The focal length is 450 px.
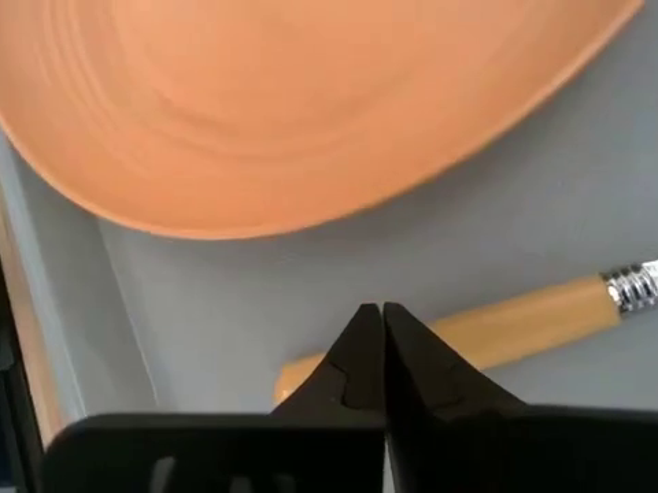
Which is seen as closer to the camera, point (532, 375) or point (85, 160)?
point (532, 375)

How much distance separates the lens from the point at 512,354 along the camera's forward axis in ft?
0.393

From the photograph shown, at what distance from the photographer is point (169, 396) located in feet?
0.556

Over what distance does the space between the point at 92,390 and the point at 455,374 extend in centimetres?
16.0

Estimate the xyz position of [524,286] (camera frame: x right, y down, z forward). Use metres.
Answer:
(0.054, 0.011, 0.122)

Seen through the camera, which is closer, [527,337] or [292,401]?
[292,401]

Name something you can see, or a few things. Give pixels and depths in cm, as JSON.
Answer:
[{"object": "spoon", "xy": [532, 318], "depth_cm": 11.8}]

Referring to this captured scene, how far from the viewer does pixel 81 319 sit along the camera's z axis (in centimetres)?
18.3

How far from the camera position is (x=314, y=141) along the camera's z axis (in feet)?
0.464

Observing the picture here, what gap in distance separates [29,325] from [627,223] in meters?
0.232

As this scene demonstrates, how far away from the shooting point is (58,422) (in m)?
0.188

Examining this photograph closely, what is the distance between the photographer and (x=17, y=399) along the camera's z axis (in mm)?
201

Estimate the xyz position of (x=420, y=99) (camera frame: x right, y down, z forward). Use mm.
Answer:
(27, -43, 130)

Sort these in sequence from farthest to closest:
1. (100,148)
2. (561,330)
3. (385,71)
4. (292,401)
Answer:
(100,148) > (385,71) > (561,330) > (292,401)

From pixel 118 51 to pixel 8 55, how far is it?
40 millimetres

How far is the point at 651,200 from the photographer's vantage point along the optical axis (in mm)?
111

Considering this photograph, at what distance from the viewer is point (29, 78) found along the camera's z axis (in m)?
0.170

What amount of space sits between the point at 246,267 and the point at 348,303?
1.59 inches
